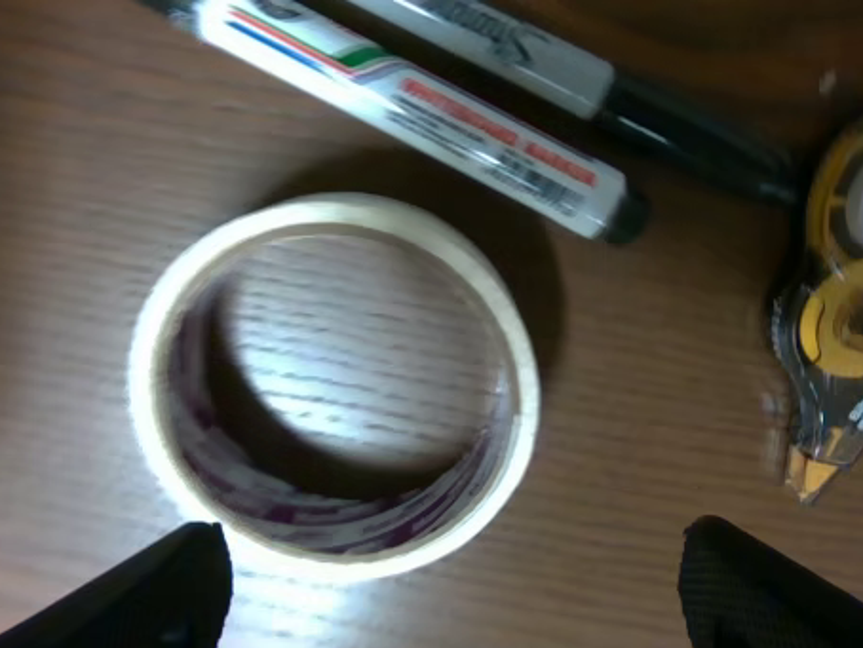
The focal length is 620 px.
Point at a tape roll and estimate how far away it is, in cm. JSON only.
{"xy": [305, 534], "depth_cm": 15.3}
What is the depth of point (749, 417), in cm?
16.1
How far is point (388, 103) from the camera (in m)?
0.124
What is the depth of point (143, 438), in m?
0.136
